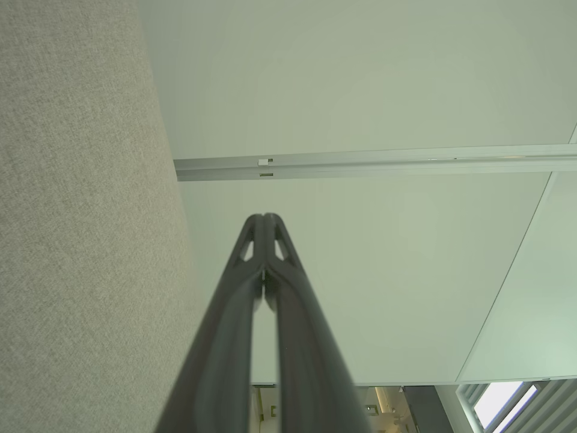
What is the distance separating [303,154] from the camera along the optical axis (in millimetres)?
735

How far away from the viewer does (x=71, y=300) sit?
0.18 m

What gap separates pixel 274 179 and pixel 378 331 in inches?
27.79

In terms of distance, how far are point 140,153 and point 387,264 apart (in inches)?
32.12

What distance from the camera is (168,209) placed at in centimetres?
37.0

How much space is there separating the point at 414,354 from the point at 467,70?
99.5 cm

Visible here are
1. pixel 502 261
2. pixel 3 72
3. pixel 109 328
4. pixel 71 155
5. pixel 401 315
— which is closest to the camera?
pixel 3 72

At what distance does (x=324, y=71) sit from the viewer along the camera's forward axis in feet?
2.08

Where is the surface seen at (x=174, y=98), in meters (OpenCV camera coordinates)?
(-0.262, -0.272, 0.638)

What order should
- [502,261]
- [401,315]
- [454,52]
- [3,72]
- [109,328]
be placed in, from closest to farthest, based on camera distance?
[3,72] → [109,328] → [454,52] → [502,261] → [401,315]

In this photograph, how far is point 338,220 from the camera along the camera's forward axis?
844 millimetres

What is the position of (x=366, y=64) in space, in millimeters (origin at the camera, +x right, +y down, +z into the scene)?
(167, -326, 632)

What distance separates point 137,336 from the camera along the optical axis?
0.27m

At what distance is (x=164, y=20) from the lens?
21.81 inches

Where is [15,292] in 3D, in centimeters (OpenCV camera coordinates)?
(-14.9, 4.2, 14.1)

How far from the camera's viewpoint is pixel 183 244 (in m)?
0.43

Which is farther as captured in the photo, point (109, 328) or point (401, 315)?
point (401, 315)

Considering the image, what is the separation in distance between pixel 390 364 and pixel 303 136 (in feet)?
3.27

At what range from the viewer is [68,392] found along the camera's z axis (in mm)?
180

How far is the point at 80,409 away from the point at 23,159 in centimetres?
17.8

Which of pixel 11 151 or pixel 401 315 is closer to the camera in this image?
pixel 11 151

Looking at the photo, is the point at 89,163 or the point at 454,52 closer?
the point at 89,163

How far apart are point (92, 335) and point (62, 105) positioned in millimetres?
169
